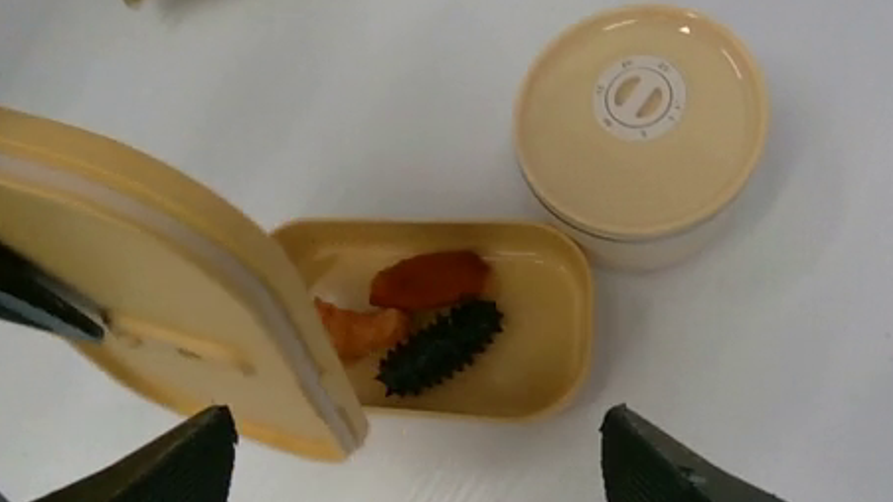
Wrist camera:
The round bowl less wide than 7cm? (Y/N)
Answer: N
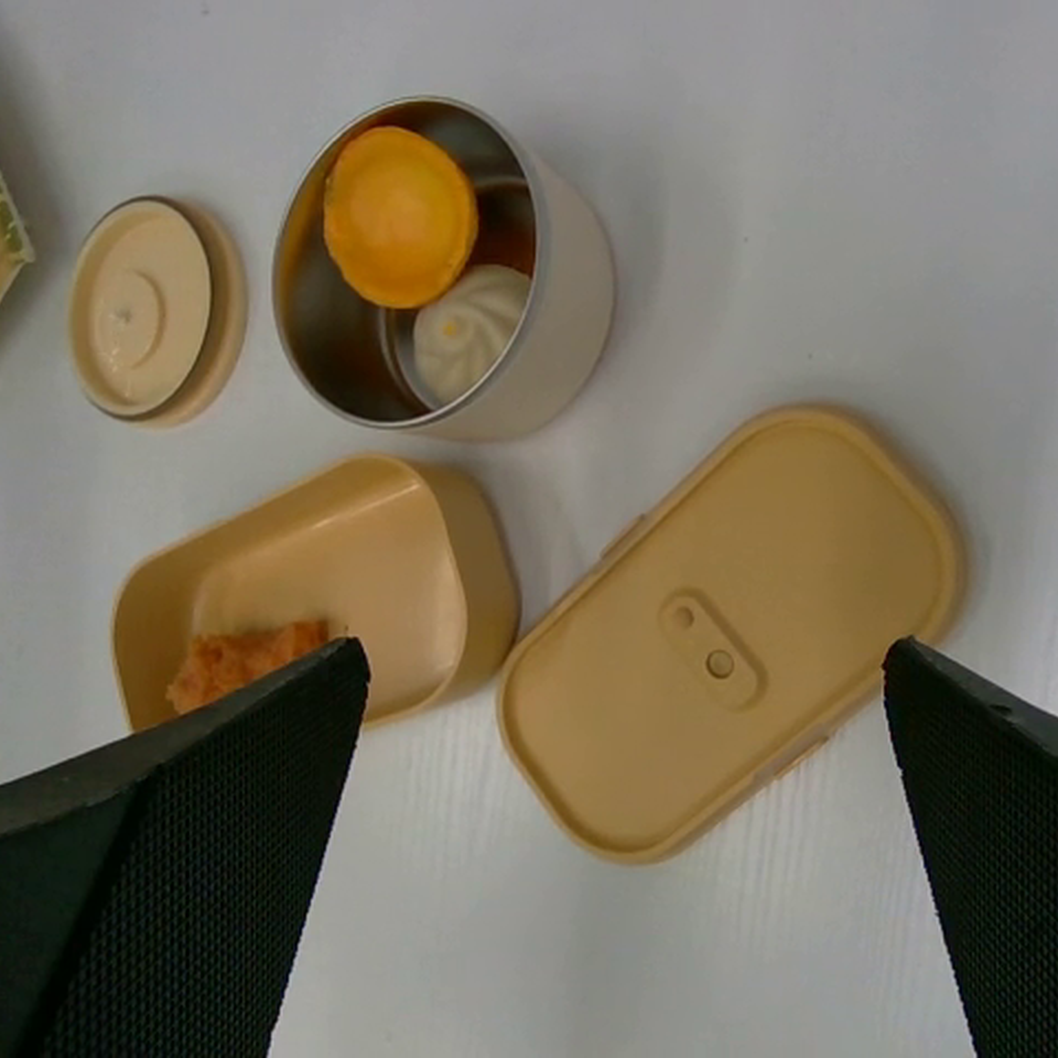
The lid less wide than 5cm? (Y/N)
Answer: N
